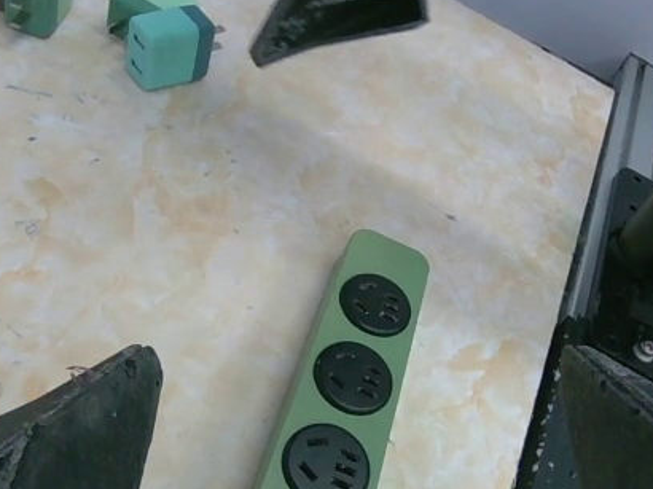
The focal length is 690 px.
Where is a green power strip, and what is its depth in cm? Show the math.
Location: (332, 464)
Edge pixels: (274, 438), (379, 476)
Apparent size = sqrt((379 - 274)^2 + (476 - 438)^2) = 112 px
Real size ≈ 4.6 cm
Depth = focal length * real size / apparent size = 690 * 4.6 / 112 = 28.3 cm
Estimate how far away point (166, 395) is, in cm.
30.3
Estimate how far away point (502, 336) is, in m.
0.395
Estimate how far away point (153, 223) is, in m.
0.359
